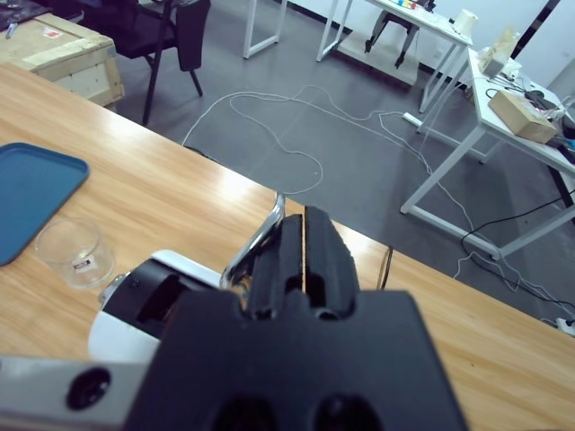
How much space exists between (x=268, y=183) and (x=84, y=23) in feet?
4.281

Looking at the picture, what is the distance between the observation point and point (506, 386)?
46.8cm

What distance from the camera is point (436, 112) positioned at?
8.690ft

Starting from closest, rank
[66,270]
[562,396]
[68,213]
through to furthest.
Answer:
[66,270]
[68,213]
[562,396]

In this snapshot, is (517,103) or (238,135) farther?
(238,135)

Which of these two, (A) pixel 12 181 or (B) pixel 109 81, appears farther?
(B) pixel 109 81

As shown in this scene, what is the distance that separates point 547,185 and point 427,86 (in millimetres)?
1713

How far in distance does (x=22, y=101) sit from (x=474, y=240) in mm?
2226

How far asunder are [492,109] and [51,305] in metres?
1.718

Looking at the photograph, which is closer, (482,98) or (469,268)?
(482,98)

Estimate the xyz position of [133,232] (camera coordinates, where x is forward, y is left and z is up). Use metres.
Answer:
(0.455, 0.276, -0.006)

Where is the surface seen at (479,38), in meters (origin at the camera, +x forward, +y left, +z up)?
(3.127, -2.212, 2.286)

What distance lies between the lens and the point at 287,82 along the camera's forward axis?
8.273 ft

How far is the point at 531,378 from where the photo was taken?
490mm

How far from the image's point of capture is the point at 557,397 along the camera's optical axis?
479 millimetres

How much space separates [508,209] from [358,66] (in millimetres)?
2320

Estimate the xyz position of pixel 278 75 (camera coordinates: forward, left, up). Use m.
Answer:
(2.553, 0.154, 1.462)

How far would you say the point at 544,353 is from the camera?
0.529 meters

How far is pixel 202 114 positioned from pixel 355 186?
3.931ft

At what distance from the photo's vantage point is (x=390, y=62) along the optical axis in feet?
10.895

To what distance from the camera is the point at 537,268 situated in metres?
1.885

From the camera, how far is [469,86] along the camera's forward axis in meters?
3.611

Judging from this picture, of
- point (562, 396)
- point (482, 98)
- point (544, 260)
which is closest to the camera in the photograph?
point (562, 396)
